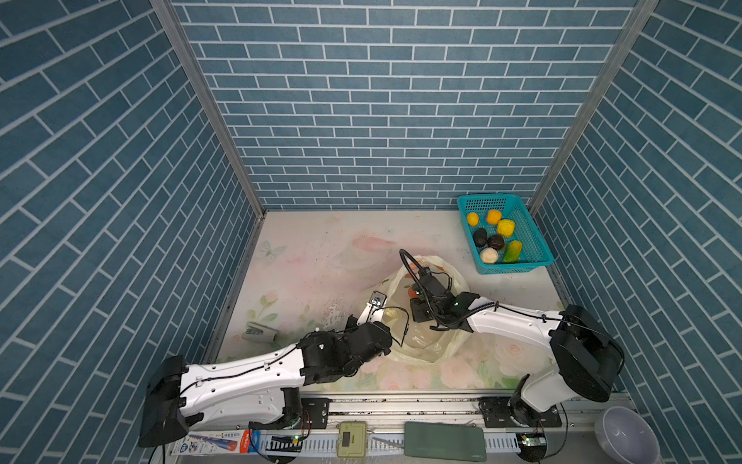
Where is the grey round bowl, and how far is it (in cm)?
(624, 434), 71.7 cm
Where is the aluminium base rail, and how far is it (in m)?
(384, 414), 0.768 m
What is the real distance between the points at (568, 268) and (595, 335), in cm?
66.1
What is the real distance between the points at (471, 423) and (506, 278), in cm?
48.9
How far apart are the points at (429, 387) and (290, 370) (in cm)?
46.9
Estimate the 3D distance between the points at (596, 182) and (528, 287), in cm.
40.3
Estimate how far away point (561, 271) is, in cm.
108.8
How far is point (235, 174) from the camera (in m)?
1.091
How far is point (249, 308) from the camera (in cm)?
95.4
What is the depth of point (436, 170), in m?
1.121
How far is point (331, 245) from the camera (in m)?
1.127
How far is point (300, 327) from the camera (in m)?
0.912
